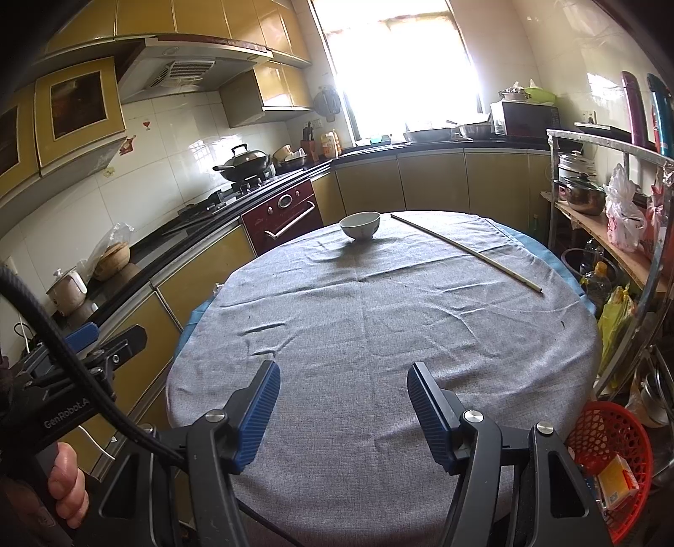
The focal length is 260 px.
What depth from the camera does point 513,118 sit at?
1077mm

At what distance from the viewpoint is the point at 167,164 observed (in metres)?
1.03

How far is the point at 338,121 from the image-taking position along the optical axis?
1.84 metres

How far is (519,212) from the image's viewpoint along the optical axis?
129.5cm

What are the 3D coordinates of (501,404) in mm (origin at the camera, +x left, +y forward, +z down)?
(-184, 238, 123)

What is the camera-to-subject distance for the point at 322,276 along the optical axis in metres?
0.59

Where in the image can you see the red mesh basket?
(606,424)

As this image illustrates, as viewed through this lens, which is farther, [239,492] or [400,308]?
[400,308]

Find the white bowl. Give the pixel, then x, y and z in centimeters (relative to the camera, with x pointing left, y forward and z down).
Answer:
(360, 225), at (-4.9, 65.4, -18.5)

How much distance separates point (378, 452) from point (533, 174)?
5.558ft

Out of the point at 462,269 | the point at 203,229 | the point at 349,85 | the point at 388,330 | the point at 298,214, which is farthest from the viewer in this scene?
the point at 349,85

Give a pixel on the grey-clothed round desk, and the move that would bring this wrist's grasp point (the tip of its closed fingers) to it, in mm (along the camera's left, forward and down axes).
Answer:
(378, 337), offset (-56, 259, 25)

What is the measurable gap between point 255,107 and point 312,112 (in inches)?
29.28

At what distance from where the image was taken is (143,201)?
937 millimetres

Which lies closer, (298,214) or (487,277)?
(487,277)

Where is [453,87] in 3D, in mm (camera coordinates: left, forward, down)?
(-907, 1428, -1689)

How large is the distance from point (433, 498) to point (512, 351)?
21.8cm

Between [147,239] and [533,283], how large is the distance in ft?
4.78

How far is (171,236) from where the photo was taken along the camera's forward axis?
33.53 inches

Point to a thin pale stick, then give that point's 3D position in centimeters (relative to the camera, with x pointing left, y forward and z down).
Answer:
(466,249), at (-28.2, 52.9, -10.7)

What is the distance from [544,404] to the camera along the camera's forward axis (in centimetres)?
21.0
